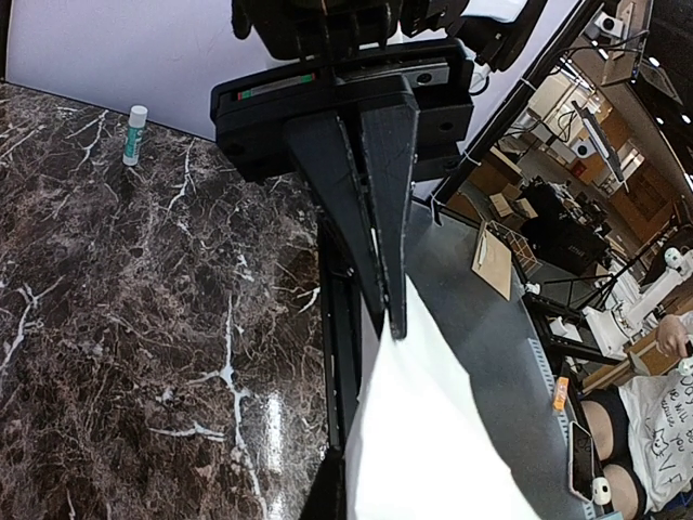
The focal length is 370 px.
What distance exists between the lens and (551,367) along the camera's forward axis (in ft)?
2.117

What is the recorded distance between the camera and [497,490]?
7.5 centimetres

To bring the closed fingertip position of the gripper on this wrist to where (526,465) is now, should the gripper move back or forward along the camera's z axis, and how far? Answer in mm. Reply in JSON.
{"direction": "back", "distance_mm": 22}

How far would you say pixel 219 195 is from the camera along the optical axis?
0.526 m

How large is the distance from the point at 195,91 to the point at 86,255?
0.389 metres

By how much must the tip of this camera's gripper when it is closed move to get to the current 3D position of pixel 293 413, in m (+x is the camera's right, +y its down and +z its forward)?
(-0.047, 0.102, 0.267)

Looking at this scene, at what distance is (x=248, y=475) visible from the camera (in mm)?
294

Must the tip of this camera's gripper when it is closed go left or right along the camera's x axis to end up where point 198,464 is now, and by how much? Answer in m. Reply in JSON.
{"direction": "left", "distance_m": 0.125}

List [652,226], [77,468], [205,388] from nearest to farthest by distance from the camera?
[77,468] → [205,388] → [652,226]

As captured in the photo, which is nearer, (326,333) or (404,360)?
(404,360)

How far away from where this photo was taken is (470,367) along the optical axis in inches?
20.89

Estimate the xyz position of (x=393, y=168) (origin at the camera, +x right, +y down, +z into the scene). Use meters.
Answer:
(0.018, -0.030, 0.118)

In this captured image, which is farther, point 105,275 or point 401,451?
point 105,275

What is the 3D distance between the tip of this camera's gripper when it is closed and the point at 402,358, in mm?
34

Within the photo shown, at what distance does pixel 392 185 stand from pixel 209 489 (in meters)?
0.298

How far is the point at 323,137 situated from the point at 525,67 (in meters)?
0.692

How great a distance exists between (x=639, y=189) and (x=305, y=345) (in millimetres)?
5524

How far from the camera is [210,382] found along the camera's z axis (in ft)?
1.113

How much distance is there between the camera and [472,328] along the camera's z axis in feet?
1.971

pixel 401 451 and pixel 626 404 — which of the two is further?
pixel 626 404

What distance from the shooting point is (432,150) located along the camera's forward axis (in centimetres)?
16.3

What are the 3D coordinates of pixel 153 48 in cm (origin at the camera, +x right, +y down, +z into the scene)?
(-32.6, -37.7, 52.8)

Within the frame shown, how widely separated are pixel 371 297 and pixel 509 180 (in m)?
3.740

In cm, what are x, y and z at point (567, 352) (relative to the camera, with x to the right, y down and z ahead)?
(50.8, 20.0, 69.5)

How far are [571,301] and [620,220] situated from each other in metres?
2.315

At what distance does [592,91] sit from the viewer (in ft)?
11.513

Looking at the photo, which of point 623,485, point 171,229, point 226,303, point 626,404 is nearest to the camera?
point 226,303
